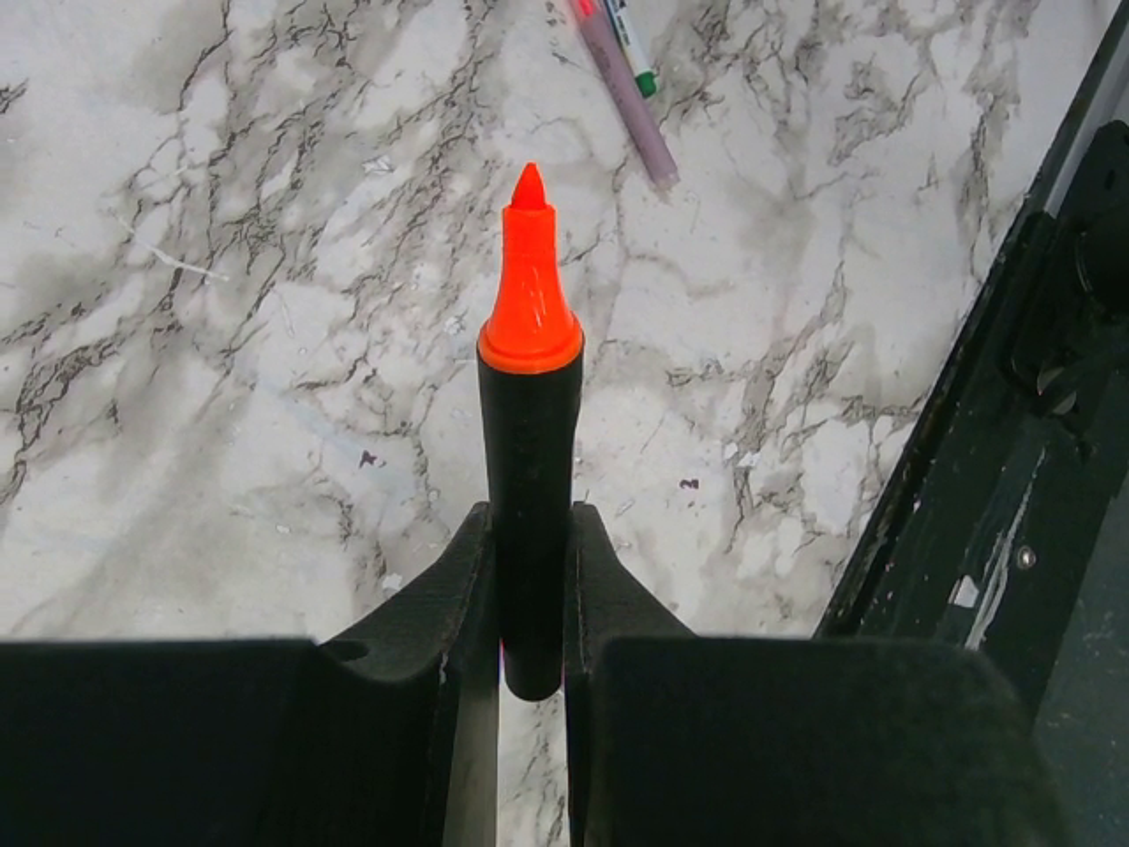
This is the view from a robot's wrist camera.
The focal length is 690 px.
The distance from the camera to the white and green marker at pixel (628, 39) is 12 in.
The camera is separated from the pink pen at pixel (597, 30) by 12 in.
